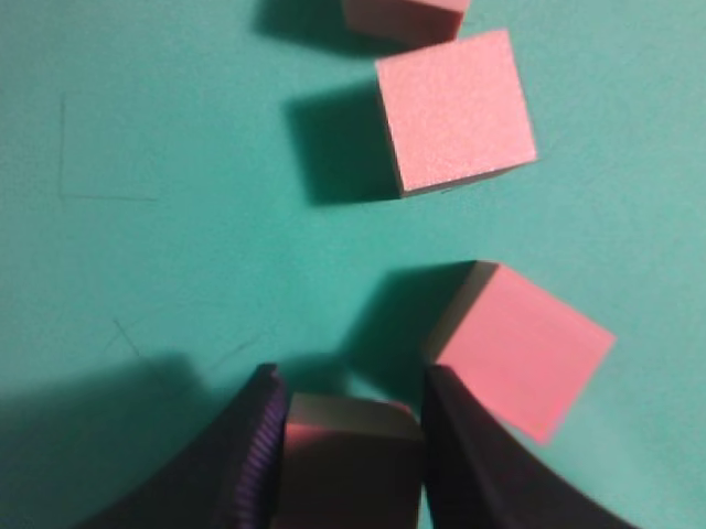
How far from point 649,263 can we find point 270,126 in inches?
4.38

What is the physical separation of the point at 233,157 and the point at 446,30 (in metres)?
0.066

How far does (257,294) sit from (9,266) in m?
0.072

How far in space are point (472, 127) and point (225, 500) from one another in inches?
3.55

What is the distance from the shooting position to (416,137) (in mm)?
123

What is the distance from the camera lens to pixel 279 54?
0.152 m

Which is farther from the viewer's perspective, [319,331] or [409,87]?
[319,331]

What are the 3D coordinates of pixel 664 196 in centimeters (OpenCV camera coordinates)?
(8.4, -1.3, 14.9)

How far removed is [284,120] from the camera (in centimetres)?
15.2

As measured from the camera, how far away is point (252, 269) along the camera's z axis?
15.3 cm

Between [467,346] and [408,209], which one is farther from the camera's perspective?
[408,209]

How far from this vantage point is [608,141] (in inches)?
5.87

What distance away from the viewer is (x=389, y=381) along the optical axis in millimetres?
152

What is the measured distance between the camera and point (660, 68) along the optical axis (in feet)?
0.485

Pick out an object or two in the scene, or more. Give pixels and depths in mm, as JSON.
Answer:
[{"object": "tilted cube", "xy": [519, 348], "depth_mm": 122}, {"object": "reddish-pink cube", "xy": [350, 463], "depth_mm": 106}]

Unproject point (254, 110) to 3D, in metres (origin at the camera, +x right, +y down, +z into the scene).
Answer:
(-0.029, -0.038, 0.153)

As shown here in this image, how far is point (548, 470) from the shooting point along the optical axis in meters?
0.079
